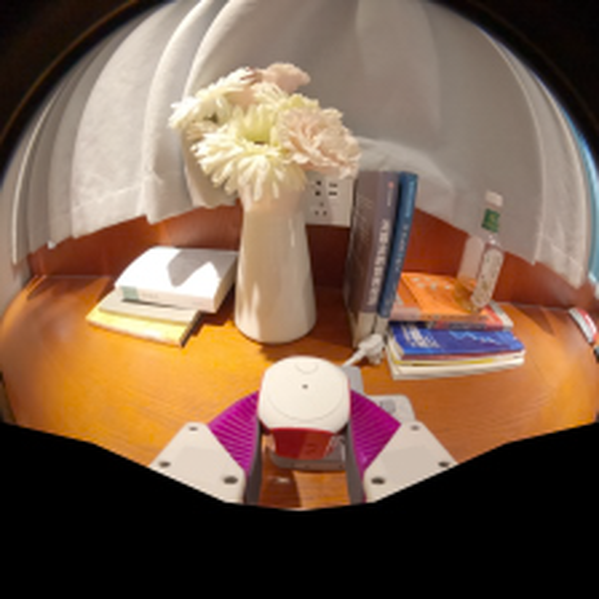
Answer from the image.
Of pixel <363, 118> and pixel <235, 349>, pixel <363, 118> is higher.
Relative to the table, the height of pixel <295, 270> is 10.5 cm.
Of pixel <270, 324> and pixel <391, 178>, pixel <391, 178> is higher.
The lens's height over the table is 23.1 cm.
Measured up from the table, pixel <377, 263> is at 13.4 cm.
